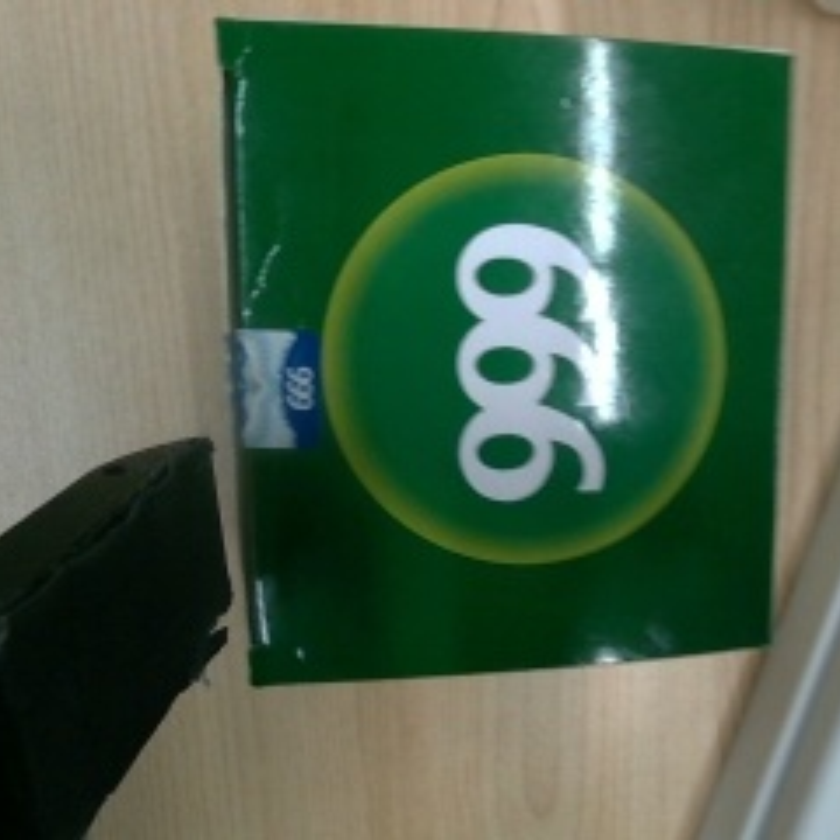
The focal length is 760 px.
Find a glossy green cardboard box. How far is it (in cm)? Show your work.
Location: (505, 190)
Edge pixels: (236, 351), (778, 351)
Size in the image = 778 − 236 = 542 px
True size ≈ 7.3 cm
Depth = focal length × true size ÷ size in the image = 760 × 7.3 ÷ 542 = 10.2 cm
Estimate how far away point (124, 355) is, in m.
0.163
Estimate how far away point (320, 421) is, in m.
0.098
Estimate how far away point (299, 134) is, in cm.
9.4
